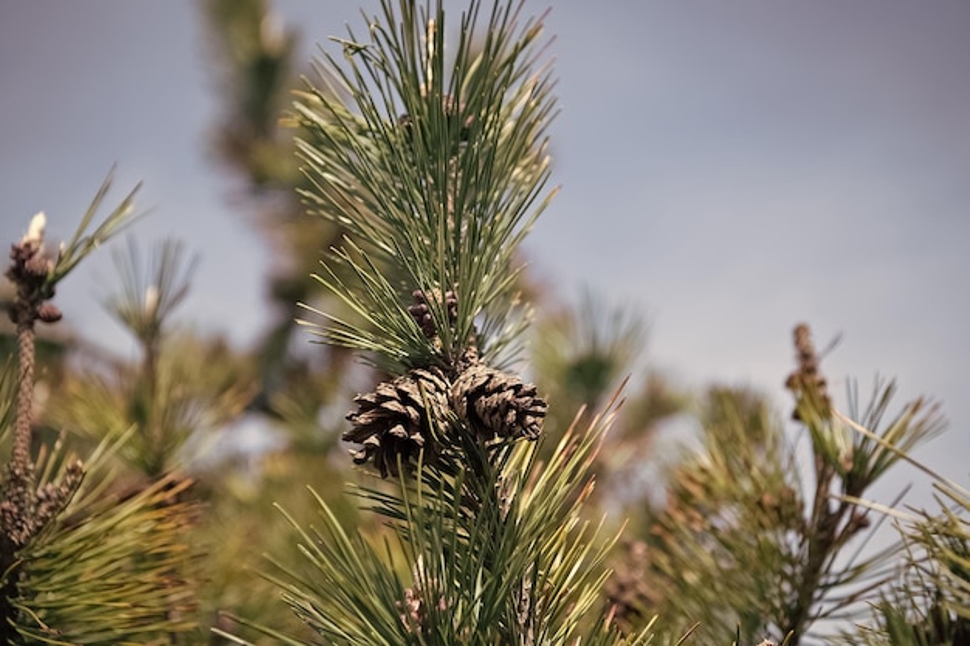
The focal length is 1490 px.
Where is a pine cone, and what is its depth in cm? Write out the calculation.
Pixel: (399, 420)
Opposite edges: (355, 462), (443, 375)
Size in pixels = √((443 - 355)² + (462 - 375)²) = 124 px
Real size ≈ 5.2 cm
Depth = focal length × real size / size in pixels = 1490 × 5.2 / 124 = 62.5 cm
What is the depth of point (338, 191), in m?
0.716
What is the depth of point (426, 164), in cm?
68.7
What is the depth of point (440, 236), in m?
0.671
